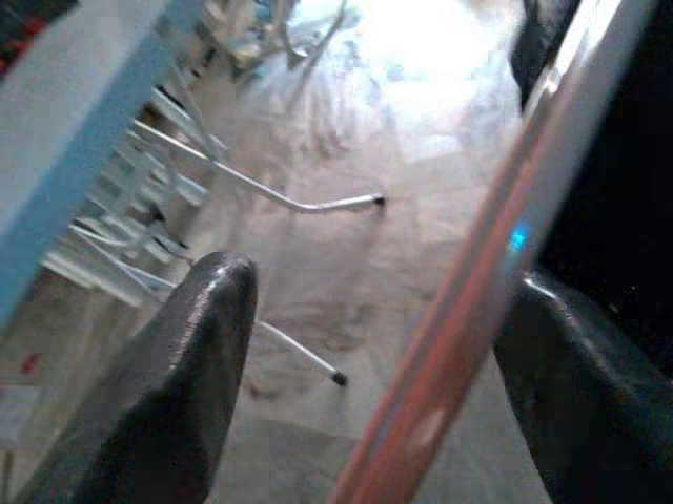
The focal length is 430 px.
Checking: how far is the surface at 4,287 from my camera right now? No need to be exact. Its depth is about 39 centimeters.
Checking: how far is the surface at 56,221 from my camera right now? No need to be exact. Its depth is about 42 centimeters.
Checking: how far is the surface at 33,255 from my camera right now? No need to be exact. Its depth is about 40 centimeters.
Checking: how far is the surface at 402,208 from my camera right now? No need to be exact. Its depth is about 109 centimeters.
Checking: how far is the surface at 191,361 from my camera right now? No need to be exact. Its depth is about 6 centimeters.
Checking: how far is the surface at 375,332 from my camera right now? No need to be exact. Its depth is about 96 centimeters.
